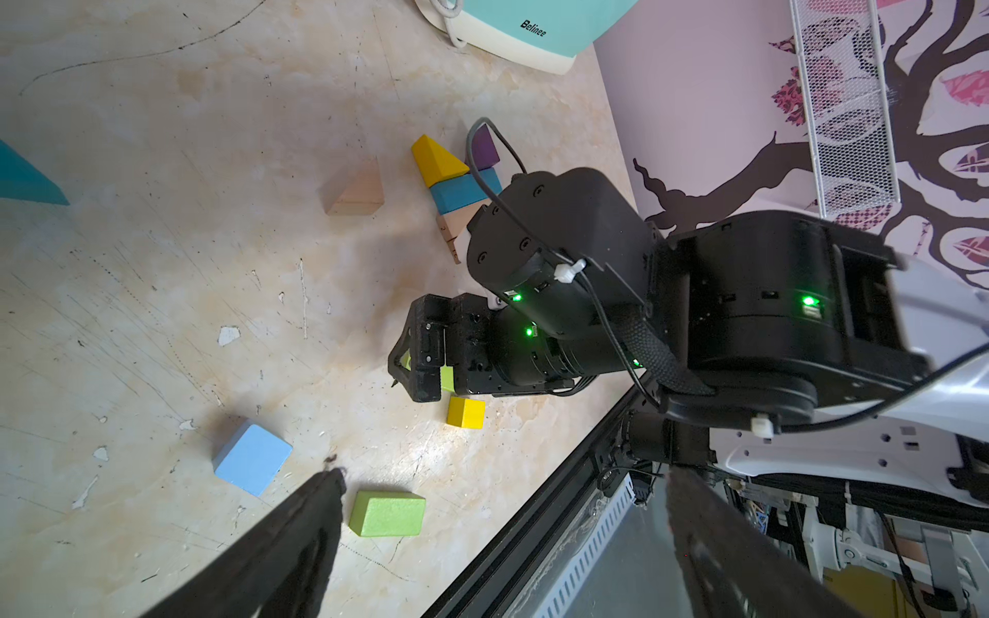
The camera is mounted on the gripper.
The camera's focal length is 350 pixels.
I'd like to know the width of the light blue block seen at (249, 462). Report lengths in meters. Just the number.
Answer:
0.033
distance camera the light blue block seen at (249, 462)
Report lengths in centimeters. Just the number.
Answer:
20.9
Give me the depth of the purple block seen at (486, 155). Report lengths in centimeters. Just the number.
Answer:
38.9
